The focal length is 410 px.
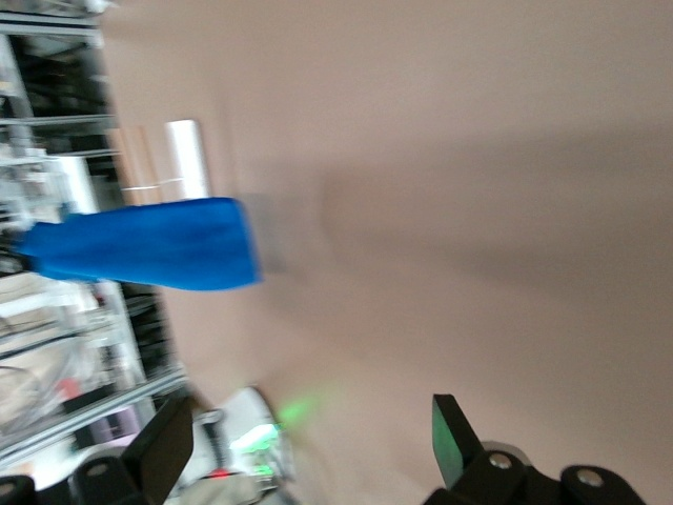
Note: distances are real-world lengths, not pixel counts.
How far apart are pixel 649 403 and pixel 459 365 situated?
0.592ft

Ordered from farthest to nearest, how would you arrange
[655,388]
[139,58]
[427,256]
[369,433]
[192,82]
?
[139,58], [192,82], [369,433], [427,256], [655,388]

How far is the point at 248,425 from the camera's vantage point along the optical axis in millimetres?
965

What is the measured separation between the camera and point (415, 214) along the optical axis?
45.9cm

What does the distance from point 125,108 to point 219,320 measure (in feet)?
2.331

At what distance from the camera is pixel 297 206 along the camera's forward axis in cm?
63.7

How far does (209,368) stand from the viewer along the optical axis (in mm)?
1227

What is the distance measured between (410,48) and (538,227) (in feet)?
0.713

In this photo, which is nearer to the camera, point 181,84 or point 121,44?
point 181,84

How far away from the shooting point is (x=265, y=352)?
0.872m

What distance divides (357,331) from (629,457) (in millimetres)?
342

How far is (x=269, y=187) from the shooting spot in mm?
683

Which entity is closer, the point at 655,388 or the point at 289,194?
the point at 655,388

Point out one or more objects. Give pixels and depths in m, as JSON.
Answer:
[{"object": "towel", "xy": [148, 251], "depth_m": 0.583}]

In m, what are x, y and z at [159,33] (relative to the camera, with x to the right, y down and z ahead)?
(-0.390, -0.479, 0.874)

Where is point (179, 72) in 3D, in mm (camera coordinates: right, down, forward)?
(-334, -380, 843)

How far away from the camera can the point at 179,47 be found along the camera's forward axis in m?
0.818

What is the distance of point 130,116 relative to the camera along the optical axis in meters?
1.184
